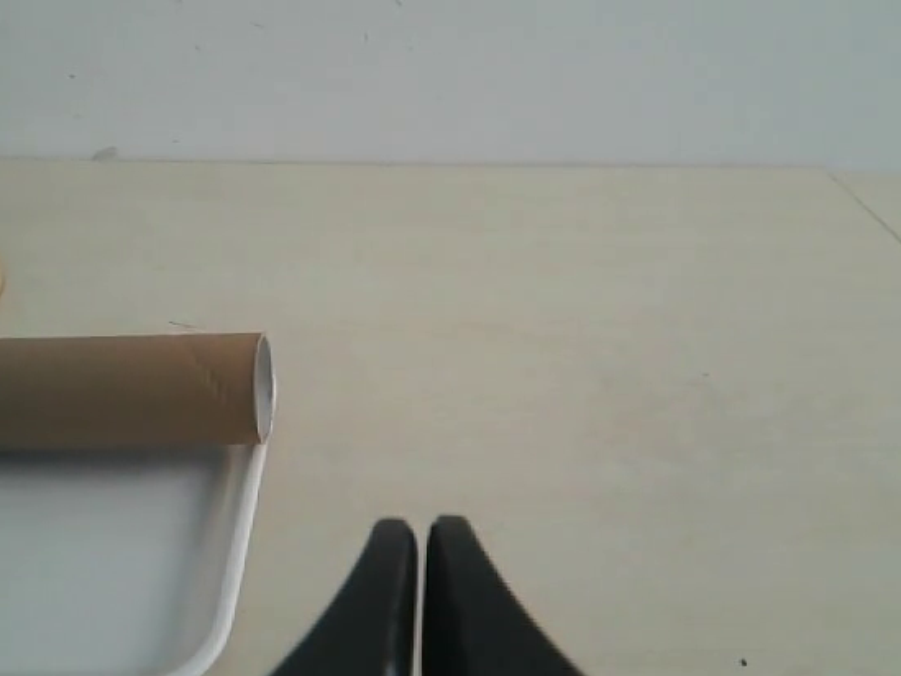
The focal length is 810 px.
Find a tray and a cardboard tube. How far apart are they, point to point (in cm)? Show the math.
Tray: pixel (76, 578), depth ~ 32.6 cm
Cardboard tube: pixel (91, 392), depth ~ 34.3 cm
Offset in the image plane ~ 7.4 cm
Depth offset = 34.3 - 32.6 = 1.7 cm
Straight-line distance = sqrt(offset in the image plane**2 + depth offset**2) = sqrt(7.4**2 + 1.7**2) = 7.6 cm
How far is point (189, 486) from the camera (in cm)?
36.7
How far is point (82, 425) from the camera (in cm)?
34.9
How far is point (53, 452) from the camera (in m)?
0.383
